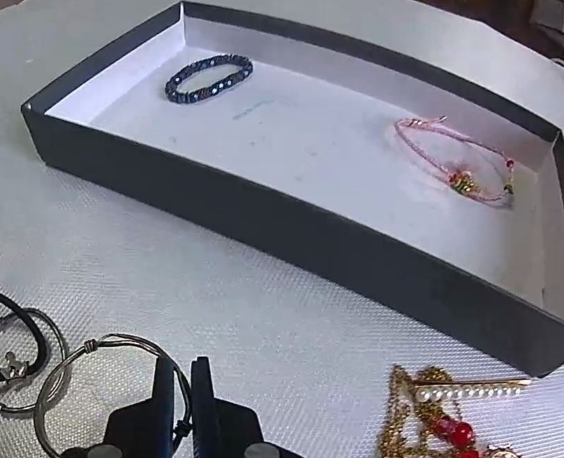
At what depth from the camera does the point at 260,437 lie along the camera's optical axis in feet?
0.28

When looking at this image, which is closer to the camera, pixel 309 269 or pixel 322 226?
pixel 322 226

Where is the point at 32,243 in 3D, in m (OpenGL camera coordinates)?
(-0.120, -0.005, -0.183)

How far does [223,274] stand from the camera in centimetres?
18.7

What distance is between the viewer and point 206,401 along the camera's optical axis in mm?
94

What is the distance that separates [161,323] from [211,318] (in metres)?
0.02

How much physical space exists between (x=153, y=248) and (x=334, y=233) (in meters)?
0.08

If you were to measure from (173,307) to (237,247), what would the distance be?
42 mm

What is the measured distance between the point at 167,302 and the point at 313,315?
6.2 cm

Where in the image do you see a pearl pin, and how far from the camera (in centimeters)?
[472,392], 16.1 centimeters

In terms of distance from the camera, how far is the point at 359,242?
16.6 cm

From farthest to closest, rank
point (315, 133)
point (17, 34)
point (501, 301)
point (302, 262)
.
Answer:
point (17, 34)
point (315, 133)
point (302, 262)
point (501, 301)

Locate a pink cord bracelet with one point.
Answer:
(454,153)

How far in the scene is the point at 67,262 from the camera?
0.18m

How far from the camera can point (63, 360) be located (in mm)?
149

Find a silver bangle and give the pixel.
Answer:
(99,390)

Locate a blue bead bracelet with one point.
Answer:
(207, 76)

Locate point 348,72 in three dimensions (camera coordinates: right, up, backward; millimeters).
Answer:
(51, 110, -291)

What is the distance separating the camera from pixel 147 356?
0.16 m

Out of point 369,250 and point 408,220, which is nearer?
point 369,250

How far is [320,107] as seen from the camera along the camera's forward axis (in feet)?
0.91
